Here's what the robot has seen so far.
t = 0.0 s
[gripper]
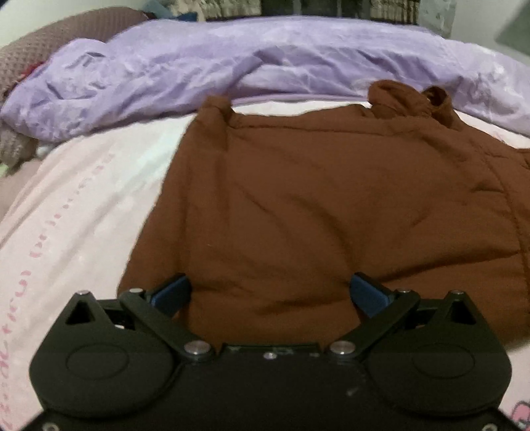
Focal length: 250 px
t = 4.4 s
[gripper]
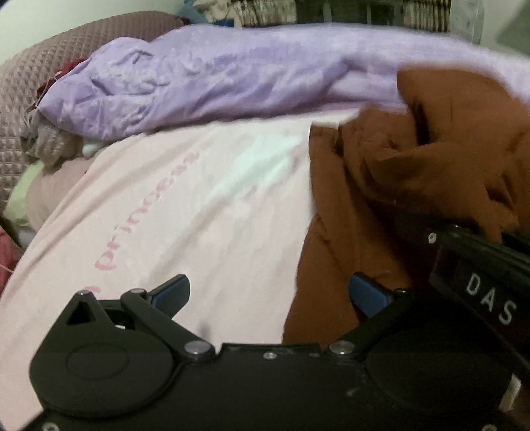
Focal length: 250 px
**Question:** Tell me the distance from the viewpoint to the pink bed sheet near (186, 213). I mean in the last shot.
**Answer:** 260 millimeters

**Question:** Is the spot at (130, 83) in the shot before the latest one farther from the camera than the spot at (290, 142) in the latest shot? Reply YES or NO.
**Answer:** YES

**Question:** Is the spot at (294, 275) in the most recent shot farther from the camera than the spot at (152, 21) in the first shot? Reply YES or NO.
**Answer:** NO

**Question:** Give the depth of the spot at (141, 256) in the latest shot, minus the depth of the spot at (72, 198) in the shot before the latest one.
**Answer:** -46 millimeters

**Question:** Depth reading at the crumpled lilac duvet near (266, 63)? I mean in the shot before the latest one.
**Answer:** 382 millimeters

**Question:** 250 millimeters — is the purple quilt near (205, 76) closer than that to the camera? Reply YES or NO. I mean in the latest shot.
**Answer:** NO

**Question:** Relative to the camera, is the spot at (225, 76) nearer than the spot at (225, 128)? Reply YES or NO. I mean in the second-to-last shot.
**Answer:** NO

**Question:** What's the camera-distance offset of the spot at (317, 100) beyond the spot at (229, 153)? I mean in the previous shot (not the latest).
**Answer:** 160 millimeters

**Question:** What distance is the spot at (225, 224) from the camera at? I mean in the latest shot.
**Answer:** 241 millimeters

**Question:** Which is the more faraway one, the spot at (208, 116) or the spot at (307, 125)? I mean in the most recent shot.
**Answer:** The spot at (208, 116)

